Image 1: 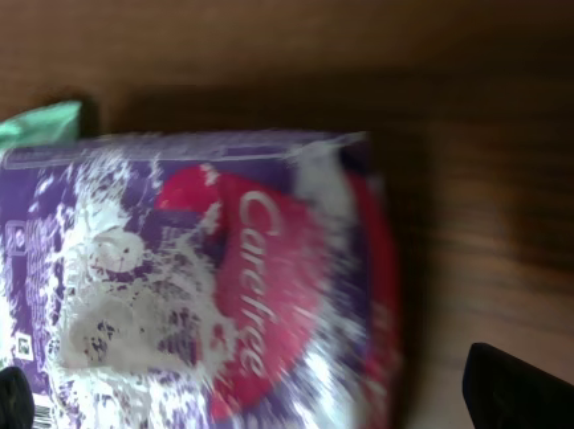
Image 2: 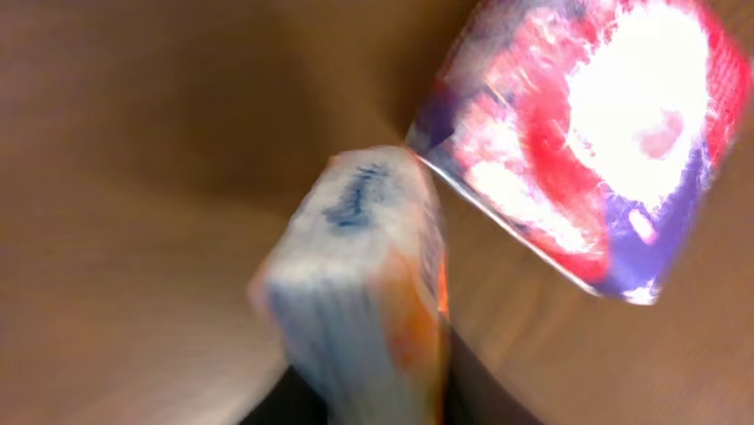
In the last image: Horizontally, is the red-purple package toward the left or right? Right
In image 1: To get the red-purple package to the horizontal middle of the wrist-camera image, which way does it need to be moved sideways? Right
